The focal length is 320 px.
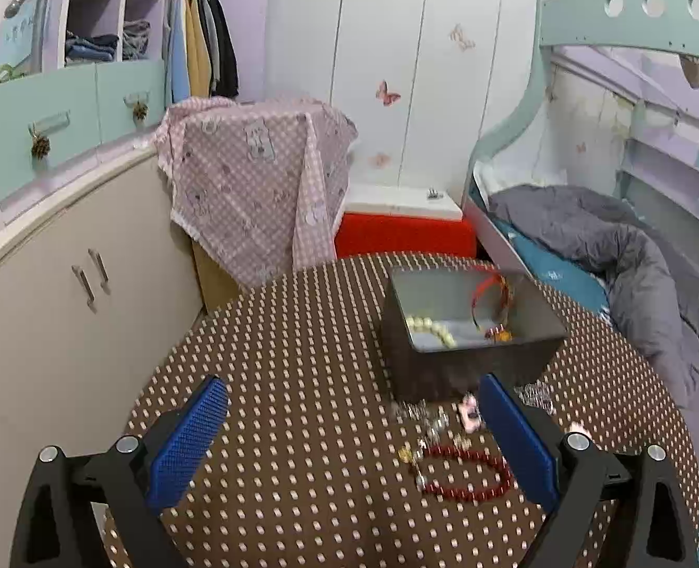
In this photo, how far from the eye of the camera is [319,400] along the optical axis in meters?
0.240

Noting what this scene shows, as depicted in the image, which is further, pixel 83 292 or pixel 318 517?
pixel 83 292

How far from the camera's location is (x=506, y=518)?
0.157 m

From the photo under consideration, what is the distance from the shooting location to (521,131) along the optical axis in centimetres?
141.7

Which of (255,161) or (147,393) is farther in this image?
(255,161)

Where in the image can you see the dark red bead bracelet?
(471, 474)

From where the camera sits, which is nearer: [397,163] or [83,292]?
[83,292]

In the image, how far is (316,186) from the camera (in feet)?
2.902

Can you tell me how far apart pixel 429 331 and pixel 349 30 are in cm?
153.4

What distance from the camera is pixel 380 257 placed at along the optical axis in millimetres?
423

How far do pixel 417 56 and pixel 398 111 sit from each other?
318 millimetres

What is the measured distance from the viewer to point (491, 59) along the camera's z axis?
1232 millimetres

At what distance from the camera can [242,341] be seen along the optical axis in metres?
0.283

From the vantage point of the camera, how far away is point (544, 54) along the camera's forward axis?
113.4 cm

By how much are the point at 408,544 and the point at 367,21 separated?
173.3 centimetres

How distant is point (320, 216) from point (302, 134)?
0.245 metres

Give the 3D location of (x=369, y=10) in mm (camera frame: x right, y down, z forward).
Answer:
(91, -1304, 1119)

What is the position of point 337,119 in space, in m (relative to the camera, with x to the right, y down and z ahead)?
(-0.050, -0.674, 1.205)
